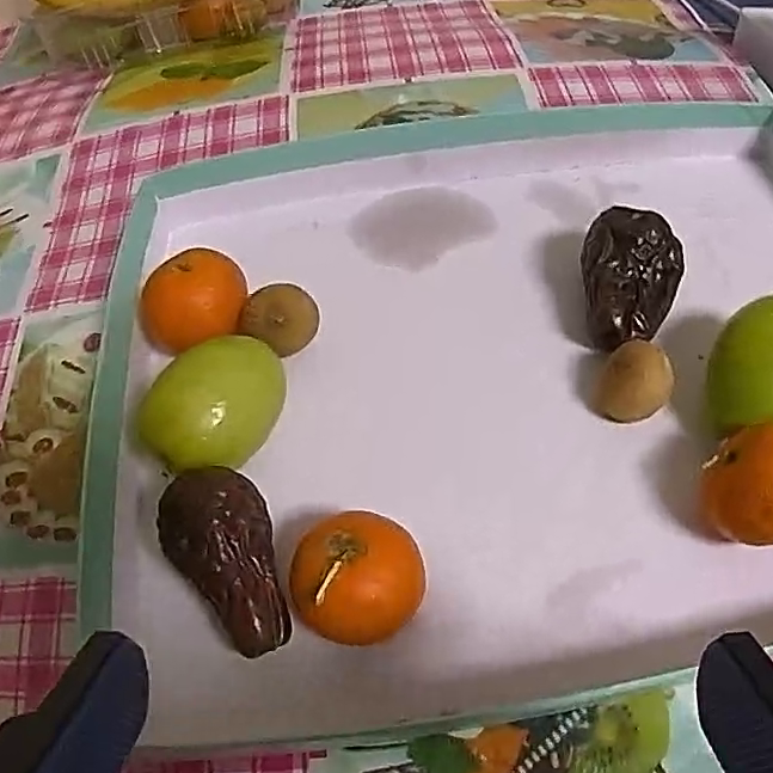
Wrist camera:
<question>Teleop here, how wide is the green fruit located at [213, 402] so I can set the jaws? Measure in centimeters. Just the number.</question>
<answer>4.7</answer>
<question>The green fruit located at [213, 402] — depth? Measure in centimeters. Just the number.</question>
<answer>20.4</answer>
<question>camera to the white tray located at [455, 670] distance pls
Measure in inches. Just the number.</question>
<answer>7.6</answer>
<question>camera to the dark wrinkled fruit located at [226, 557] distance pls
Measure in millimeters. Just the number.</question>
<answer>187</answer>
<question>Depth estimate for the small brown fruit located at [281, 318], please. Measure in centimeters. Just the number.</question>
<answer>23.7</answer>
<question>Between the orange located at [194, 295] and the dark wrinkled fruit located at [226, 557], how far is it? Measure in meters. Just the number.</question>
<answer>0.096</answer>
